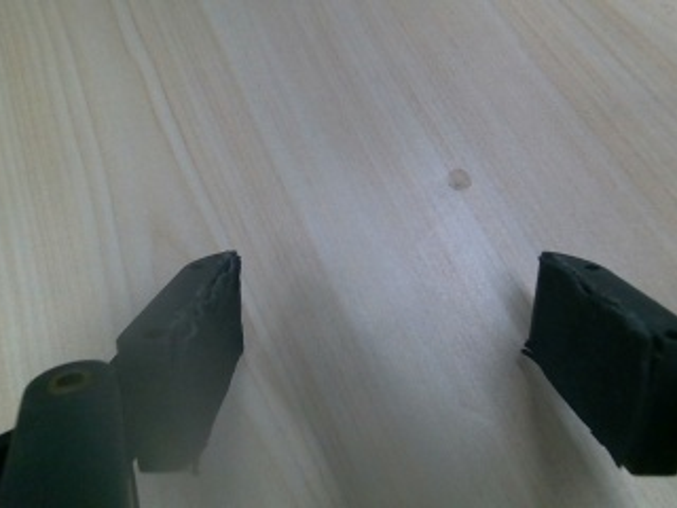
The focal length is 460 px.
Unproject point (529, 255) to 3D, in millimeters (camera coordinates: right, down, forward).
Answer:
(48, 0, 114)

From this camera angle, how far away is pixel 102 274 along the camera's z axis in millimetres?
125

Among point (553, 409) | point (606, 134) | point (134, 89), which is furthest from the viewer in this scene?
point (134, 89)

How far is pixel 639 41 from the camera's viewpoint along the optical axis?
5.18 inches

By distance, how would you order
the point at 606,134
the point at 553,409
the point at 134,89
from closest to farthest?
the point at 553,409 < the point at 606,134 < the point at 134,89

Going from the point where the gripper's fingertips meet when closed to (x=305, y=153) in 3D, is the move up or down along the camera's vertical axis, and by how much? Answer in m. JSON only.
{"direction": "up", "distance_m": 0.035}

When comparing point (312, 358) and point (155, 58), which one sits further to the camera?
point (155, 58)

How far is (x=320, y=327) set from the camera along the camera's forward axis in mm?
114

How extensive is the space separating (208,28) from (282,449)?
0.430 ft

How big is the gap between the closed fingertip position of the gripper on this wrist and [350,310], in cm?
1.1

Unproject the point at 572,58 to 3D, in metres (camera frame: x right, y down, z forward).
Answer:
(0.068, -0.057, 0.132)

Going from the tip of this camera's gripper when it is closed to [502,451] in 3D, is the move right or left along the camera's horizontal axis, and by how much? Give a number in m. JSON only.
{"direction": "right", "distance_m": 0.025}

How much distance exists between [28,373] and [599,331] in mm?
130

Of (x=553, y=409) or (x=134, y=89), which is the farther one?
(x=134, y=89)

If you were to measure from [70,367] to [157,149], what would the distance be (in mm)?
88

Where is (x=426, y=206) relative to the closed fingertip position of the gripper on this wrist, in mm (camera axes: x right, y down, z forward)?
(13, -19, 9)

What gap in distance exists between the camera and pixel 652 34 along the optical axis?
13.2 cm

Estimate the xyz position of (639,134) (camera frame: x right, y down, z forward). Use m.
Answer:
(0.081, -0.032, 0.122)

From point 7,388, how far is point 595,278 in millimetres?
137

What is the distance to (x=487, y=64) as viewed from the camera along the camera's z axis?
0.134 metres

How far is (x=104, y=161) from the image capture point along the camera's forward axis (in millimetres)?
137

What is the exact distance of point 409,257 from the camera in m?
0.117

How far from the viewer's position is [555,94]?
0.129 m

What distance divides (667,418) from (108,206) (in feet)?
0.447

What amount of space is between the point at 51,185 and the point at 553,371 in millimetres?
142

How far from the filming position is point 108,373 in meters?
0.063
